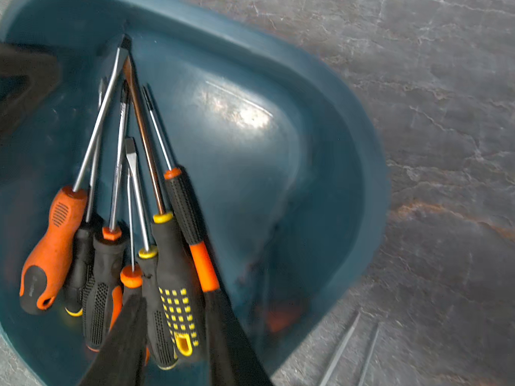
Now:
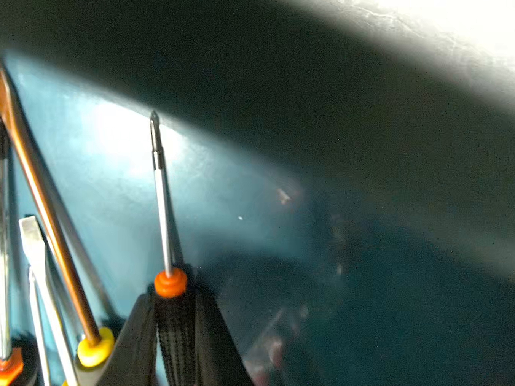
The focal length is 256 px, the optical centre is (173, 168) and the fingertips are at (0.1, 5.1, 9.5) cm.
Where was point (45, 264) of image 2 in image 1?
[136, 166]
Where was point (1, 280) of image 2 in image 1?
[117, 179]
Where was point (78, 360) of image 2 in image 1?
[152, 220]
